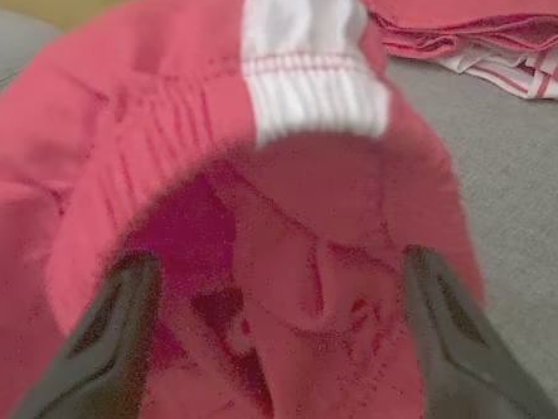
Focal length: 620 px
Estimate the distance from the camera to the spot at (503, 374). Give it in inches. No need to be exact. Use a full sentence.
In camera coordinates, the spot at (503, 374) has a depth of 3 inches.
Quick one: depth of the spot at (440, 384) (inches)? No need to be exact. Use a full sentence.
The z-distance from the camera to the spot at (440, 384) is 3 inches.
What's the z-distance of the spot at (136, 188) from the camera (inches)? No need to be exact. Use a full sentence.
The range from the camera to the spot at (136, 188) is 4 inches.
What's the depth of the spot at (484, 131) in this frame (inches)? No need to be exact. Use a full sentence.
The estimated depth of the spot at (484, 131) from the camera is 12 inches.
What's farther from the viewpoint: the spot at (287, 274) or the spot at (213, 145)? Use a full sentence.
Of the spot at (287, 274) and the spot at (213, 145), the one with the larger depth is the spot at (287, 274).
